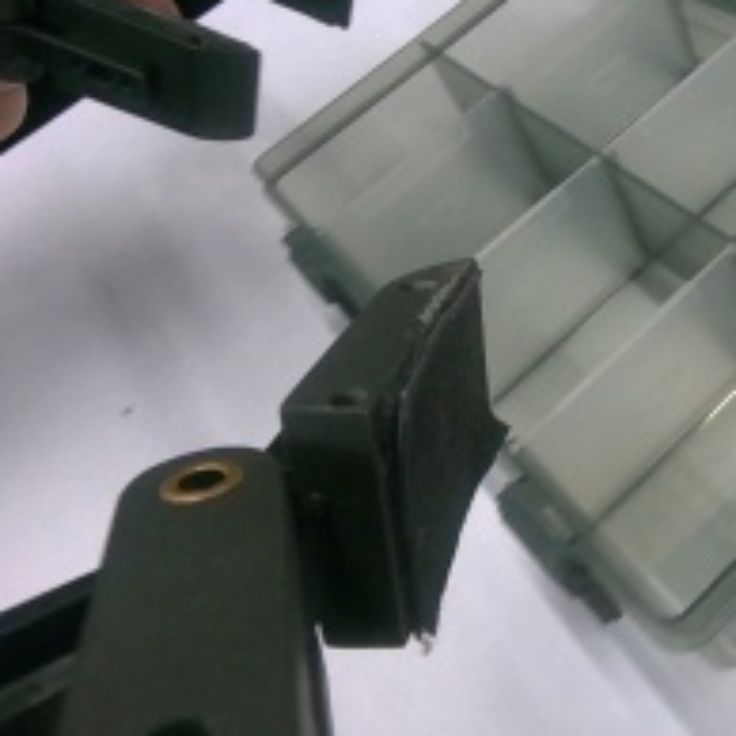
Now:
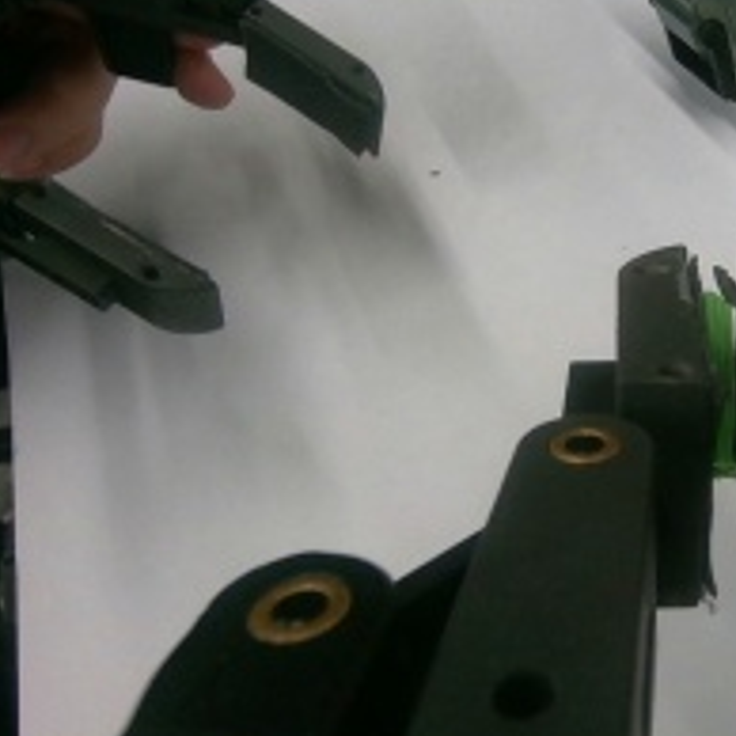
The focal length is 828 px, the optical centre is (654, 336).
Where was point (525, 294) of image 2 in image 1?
hidden
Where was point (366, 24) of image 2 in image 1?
[79, 259]
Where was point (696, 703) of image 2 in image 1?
out of view
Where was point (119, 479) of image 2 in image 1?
out of view
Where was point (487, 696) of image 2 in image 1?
on the gripper
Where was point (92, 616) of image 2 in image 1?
out of view
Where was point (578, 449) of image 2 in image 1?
on the gripper
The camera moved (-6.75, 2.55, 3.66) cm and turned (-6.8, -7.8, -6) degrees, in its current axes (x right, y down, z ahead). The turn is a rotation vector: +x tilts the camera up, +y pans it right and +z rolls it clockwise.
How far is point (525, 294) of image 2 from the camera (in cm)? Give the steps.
Same point in image 1: hidden, so can't triangulate
Depth by eye ≈ 21.3 cm
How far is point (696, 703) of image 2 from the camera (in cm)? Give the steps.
Same point in image 1: out of view, so can't triangulate
Depth by eye ≈ 14.8 cm
